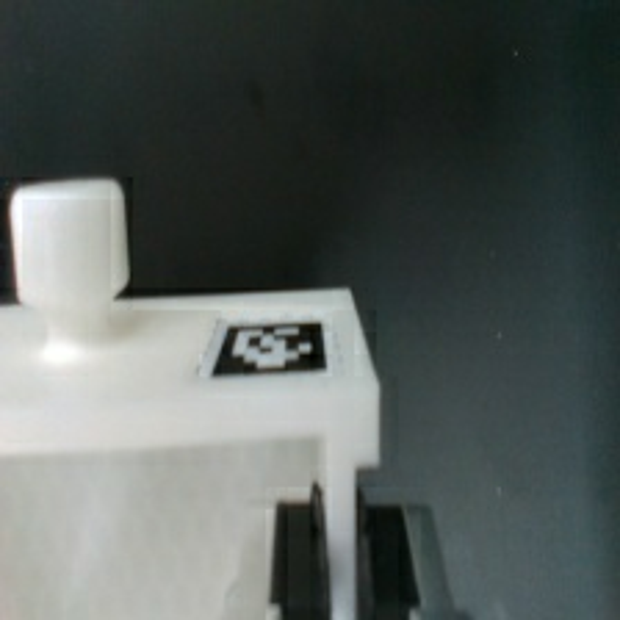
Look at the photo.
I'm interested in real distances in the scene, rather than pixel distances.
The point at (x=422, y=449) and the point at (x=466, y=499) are 1.8 centimeters apart.
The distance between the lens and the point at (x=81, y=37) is 12.8 centimeters.
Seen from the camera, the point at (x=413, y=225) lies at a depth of 13.4 centimeters.
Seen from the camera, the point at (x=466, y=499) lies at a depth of 14.3 centimeters.
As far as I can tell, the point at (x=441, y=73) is 12.9 centimeters from the camera.
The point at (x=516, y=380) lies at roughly 13.8 centimeters from the camera.
